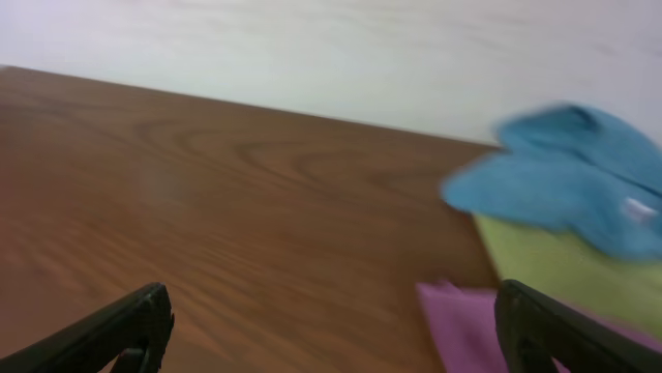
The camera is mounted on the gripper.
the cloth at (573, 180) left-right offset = 244 mm to the right
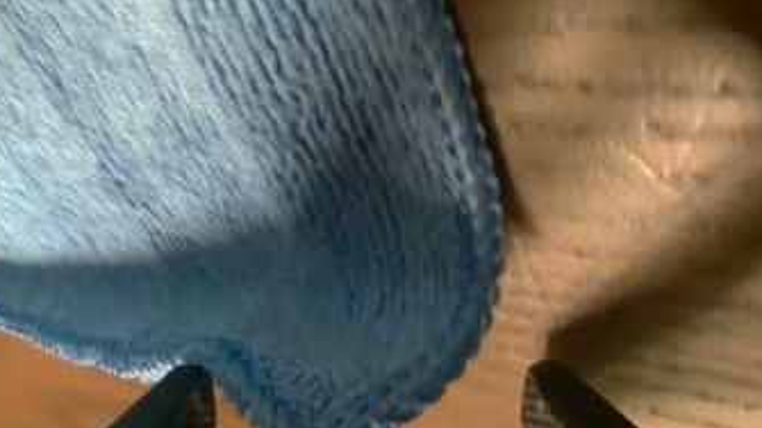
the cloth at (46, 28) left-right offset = 46 mm to the left
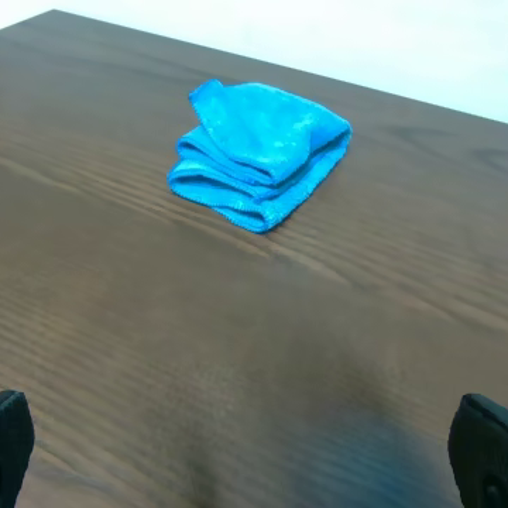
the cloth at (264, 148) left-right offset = 21 mm to the right
